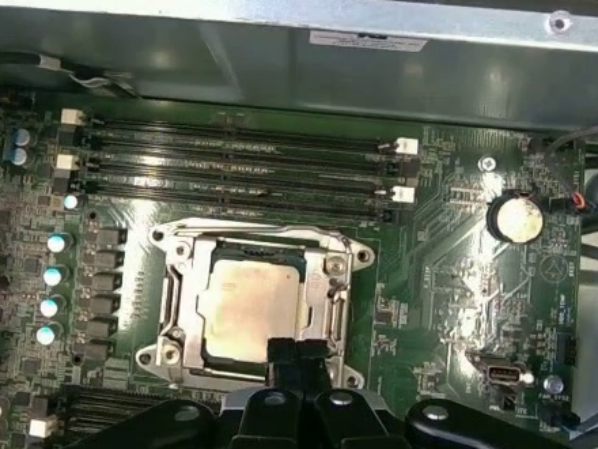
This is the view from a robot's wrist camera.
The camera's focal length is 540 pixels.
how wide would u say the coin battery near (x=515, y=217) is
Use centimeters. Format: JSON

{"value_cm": 2.4}

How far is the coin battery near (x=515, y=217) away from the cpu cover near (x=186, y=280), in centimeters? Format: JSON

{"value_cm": 14.8}

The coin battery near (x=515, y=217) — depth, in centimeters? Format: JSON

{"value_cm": 23.6}

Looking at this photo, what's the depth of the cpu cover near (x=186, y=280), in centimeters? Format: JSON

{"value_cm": 24.0}

